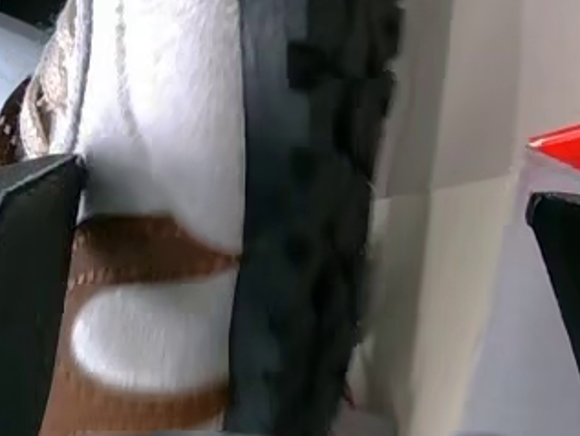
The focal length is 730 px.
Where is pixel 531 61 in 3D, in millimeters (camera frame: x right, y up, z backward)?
(136, 88, -407)

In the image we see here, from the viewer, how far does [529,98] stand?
1.306 ft

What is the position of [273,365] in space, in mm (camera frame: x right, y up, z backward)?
(-2, -20, -103)

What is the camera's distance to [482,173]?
0.415 meters

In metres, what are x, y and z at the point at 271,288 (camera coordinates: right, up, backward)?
(-0.002, -0.009, -0.101)

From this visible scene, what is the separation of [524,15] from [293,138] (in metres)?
0.379

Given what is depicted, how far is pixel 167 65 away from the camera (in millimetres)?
97

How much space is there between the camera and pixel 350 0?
0.100 metres

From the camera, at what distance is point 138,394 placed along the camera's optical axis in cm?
10.5

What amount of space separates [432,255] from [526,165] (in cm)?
19.3

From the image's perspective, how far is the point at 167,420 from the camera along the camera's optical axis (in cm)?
10.6

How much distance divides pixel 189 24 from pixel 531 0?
380 mm

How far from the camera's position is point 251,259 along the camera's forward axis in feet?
0.330

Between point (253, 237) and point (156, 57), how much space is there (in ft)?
0.092

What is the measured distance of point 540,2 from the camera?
0.418 meters

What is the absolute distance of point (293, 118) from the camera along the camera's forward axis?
0.094 metres
